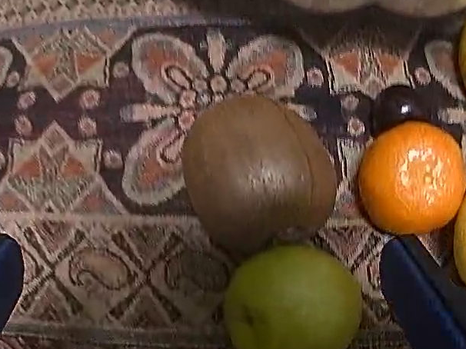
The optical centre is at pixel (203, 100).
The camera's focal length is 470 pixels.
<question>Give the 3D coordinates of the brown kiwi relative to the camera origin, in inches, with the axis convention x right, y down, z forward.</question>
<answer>0.7, 0.8, 6.3</answer>
